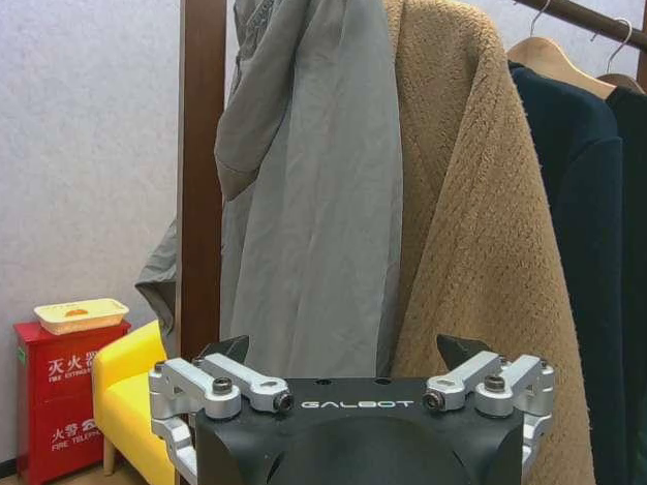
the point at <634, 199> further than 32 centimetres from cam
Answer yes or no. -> Yes
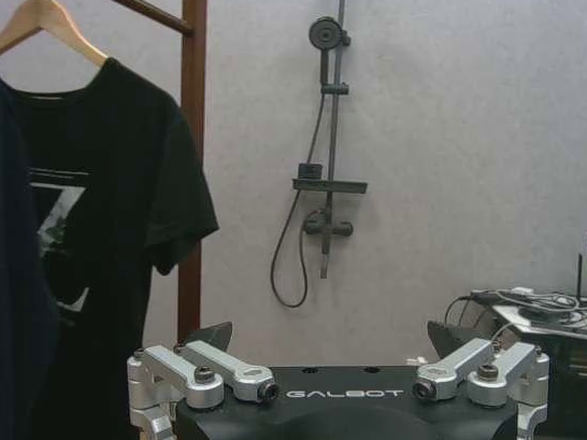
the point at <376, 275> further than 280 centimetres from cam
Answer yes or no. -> No
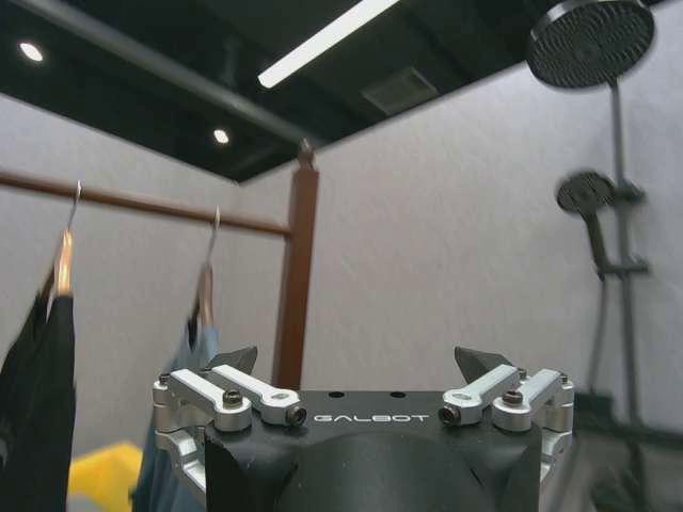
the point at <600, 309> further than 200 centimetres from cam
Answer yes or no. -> No
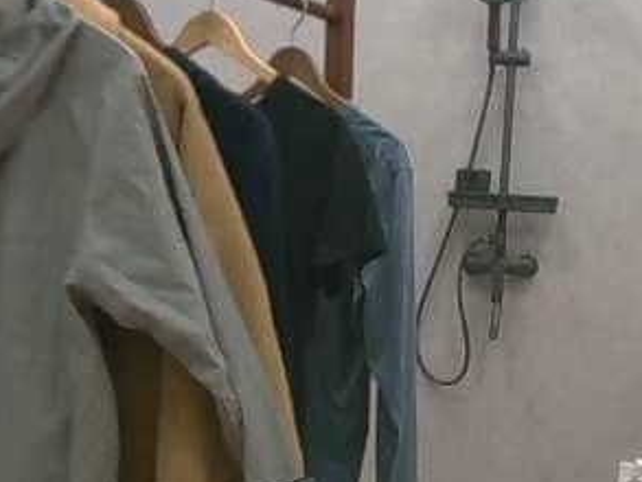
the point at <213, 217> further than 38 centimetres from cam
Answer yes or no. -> Yes
